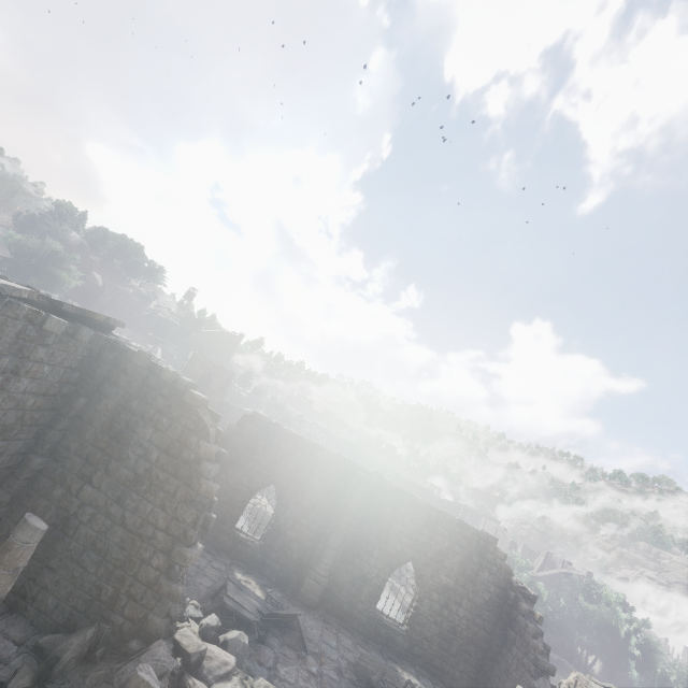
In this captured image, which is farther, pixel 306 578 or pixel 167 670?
pixel 306 578

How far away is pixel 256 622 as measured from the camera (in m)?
12.5

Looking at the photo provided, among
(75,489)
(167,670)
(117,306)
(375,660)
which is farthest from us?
(117,306)

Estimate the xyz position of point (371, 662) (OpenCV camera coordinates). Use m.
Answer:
(1.09, 12.69, 13.70)

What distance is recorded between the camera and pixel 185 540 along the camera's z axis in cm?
925

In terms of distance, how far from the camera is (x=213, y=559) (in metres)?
16.5

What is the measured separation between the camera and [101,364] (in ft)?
33.5

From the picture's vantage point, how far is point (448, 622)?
17.1m

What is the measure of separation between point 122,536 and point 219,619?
531 centimetres

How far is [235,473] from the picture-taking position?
61.4 ft

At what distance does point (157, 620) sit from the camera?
8.70m

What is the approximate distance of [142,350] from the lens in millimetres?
10672

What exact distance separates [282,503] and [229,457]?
3813 millimetres

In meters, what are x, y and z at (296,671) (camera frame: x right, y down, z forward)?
(-1.65, 11.26, 11.84)

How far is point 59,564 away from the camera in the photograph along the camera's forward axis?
896 cm

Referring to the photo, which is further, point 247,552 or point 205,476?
point 247,552

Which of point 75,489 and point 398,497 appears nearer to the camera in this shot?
point 75,489

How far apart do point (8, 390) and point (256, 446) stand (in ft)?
40.4

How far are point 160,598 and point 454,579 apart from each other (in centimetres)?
1475

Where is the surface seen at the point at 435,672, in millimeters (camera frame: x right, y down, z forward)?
(4429, 15827, 16578)

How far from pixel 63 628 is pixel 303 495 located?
11.1m

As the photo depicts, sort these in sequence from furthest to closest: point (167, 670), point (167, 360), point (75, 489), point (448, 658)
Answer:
point (167, 360), point (448, 658), point (75, 489), point (167, 670)

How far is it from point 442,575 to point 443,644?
9.68 feet
